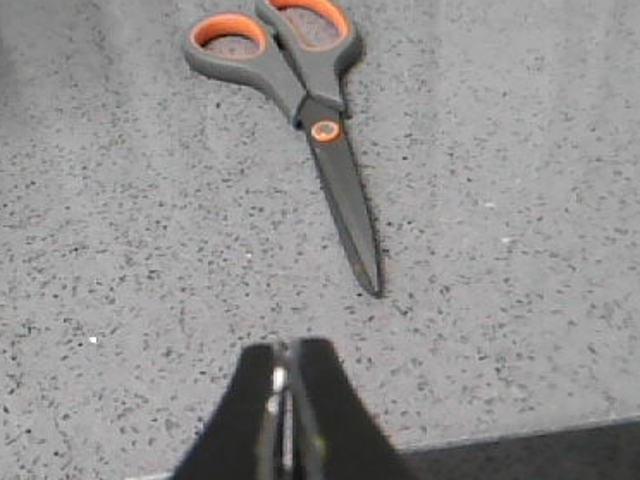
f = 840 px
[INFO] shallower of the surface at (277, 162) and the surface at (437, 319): the surface at (437, 319)
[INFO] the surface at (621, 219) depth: 29.7cm
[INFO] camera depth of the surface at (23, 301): 29.1cm
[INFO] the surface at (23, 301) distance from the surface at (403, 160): 15.0cm
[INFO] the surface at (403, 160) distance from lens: 32.8cm
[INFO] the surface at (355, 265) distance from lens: 28.7cm
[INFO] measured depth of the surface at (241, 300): 28.5cm
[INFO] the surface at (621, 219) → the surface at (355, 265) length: 9.4cm
